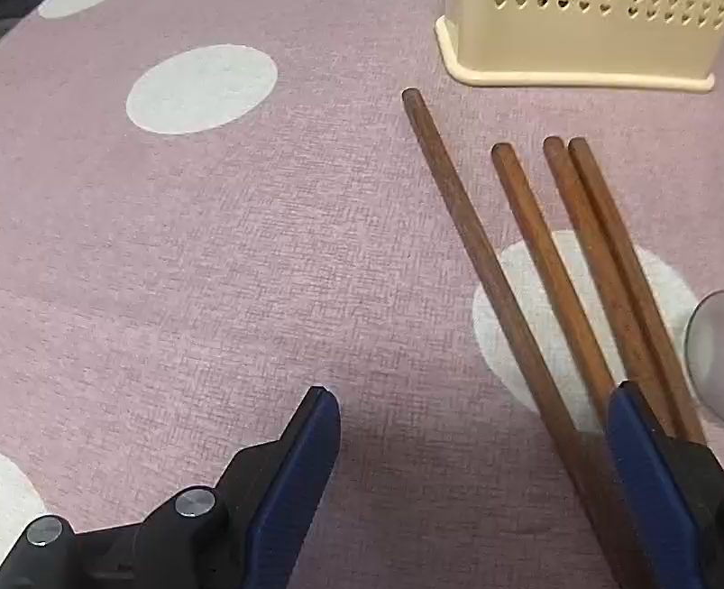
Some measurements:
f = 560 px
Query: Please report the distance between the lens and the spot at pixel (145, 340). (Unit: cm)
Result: about 15.1 cm
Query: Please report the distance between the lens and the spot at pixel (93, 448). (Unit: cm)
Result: about 13.2 cm
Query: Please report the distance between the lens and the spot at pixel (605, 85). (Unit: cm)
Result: about 21.0 cm
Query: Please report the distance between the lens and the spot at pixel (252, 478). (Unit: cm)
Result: about 8.6 cm
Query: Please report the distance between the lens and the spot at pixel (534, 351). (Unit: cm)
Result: about 13.9 cm
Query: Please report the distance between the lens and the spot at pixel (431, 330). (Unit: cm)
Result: about 14.8 cm
